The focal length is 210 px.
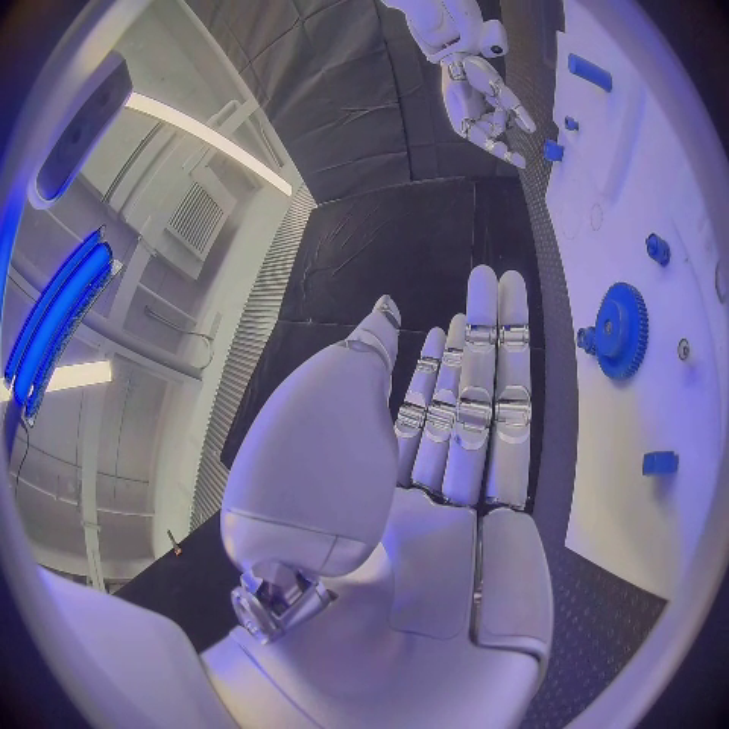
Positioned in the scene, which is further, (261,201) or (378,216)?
(261,201)

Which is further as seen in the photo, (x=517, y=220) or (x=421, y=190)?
(x=421, y=190)

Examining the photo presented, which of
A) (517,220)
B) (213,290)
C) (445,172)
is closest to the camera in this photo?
(517,220)

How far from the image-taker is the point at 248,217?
5.974 feet

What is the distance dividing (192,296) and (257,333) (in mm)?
1225

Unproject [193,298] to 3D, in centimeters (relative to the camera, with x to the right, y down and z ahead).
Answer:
(-176.8, -54.9, 160.9)

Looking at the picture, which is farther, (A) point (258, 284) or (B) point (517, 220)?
(A) point (258, 284)

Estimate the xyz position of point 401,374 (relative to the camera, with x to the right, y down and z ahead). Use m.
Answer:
(0.121, 0.024, 0.736)

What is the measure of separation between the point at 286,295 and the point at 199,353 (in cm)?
113.3

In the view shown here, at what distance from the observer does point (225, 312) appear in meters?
1.462

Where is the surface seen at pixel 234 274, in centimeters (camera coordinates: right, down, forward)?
(-120.6, -66.6, 156.9)

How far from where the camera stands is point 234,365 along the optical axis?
119.4 centimetres

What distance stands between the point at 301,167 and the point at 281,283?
0.666 meters

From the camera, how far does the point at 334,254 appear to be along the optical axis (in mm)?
1063

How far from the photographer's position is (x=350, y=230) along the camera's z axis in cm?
107.9

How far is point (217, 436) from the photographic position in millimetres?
1065

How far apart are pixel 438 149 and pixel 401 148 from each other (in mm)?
204

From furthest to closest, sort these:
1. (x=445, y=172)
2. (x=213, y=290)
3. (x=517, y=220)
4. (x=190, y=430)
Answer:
(x=213, y=290), (x=190, y=430), (x=445, y=172), (x=517, y=220)

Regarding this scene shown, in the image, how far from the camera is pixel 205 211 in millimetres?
1402

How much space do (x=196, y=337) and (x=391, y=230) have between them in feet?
6.214

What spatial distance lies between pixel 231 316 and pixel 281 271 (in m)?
0.549

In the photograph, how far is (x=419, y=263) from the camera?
84.1 centimetres

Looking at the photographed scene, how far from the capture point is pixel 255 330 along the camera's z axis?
1196mm
